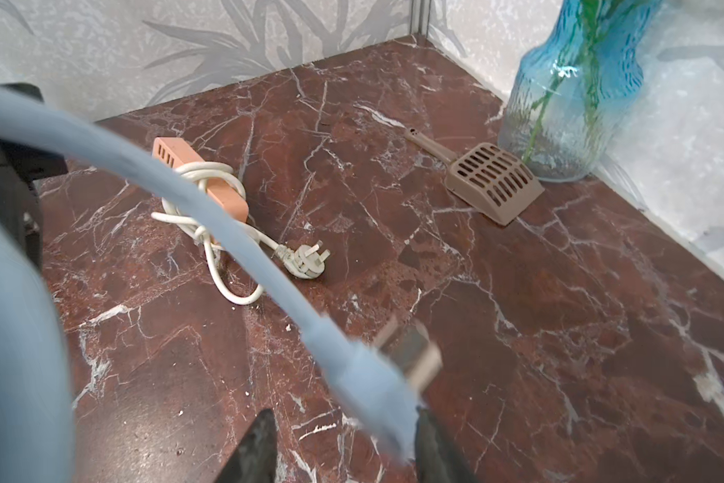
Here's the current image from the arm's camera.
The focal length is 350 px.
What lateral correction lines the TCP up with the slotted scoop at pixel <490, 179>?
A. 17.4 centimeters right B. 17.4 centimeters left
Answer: A.
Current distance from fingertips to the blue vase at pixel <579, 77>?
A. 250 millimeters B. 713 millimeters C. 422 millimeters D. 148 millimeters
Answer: C.
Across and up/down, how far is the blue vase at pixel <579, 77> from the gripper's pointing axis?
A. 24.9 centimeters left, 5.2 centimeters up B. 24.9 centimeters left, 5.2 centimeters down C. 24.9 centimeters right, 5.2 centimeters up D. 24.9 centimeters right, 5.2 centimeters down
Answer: C.
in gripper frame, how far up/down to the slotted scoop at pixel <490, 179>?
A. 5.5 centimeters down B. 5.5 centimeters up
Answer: A.
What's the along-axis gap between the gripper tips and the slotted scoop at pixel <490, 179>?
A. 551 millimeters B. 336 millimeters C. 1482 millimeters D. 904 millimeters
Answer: B.
